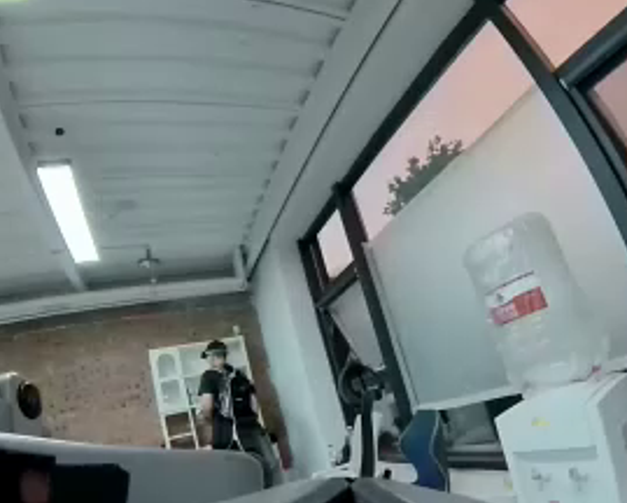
I want to know how far the spot at (x=311, y=376) is from the spot at (x=136, y=47). (in meters) Leave out the unit. -> 2.74
I want to know how far the spot at (x=203, y=273) is from the spot at (x=40, y=266). (in meters) Leave out the unit. -> 1.73
I want to know how far the spot at (x=420, y=103) is from the spot at (x=406, y=248). (in meters) Leave out the unit. -> 0.91
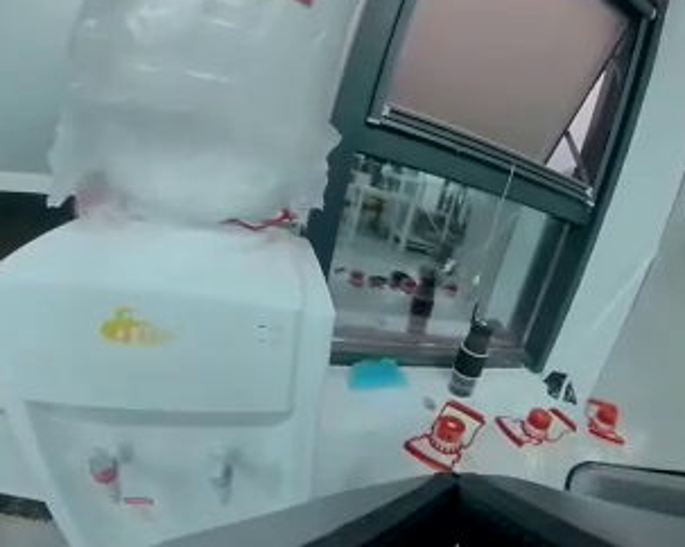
I want to know how far the spot at (x=238, y=148) is from the spot at (x=471, y=236). (in meters) Leave out the unit. -> 0.96
I want to know how far the spot at (x=534, y=181) is from the spot at (x=437, y=423). (in meters) Leave out the unit. -> 0.80
I want to know how far the spot at (x=545, y=75) is from the spot at (x=469, y=344). (in meters) Leave out the unit. -> 0.93
